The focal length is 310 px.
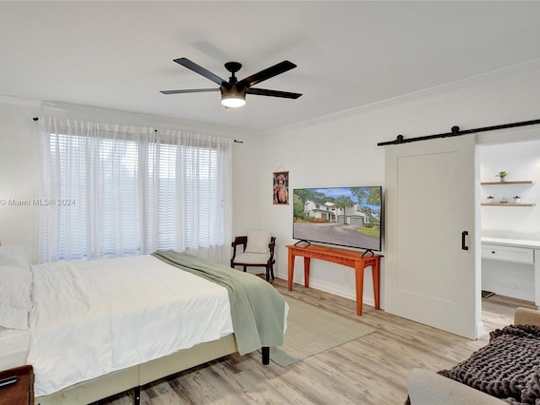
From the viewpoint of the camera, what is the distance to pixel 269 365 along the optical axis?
2697 millimetres

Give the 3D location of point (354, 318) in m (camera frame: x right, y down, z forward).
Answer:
(1.00, 1.40, 3.77)

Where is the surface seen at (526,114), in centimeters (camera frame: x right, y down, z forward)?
(240, -82, 301)

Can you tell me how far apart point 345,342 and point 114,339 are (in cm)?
220

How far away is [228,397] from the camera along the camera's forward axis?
2253 millimetres

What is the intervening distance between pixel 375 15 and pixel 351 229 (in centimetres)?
268

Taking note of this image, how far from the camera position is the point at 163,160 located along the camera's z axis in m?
4.71

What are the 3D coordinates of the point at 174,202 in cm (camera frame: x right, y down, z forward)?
(-149, 1, 478)

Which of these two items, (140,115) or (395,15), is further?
(140,115)

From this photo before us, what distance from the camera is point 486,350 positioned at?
71.2 inches

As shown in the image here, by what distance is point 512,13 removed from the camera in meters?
2.12

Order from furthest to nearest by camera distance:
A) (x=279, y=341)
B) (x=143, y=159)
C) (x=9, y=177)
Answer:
(x=143, y=159), (x=9, y=177), (x=279, y=341)

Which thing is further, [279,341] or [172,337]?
[279,341]

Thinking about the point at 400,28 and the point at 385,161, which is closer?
the point at 400,28

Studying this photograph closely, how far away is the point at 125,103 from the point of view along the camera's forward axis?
12.9 feet

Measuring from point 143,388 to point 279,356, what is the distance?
1.18 metres

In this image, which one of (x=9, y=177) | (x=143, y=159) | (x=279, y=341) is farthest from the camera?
(x=143, y=159)

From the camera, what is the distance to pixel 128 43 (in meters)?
2.40

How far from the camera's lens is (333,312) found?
13.0 ft

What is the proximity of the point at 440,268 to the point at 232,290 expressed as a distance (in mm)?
2407

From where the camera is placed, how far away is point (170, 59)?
270 centimetres

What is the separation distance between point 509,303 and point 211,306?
426 centimetres

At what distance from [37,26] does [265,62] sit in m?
1.74
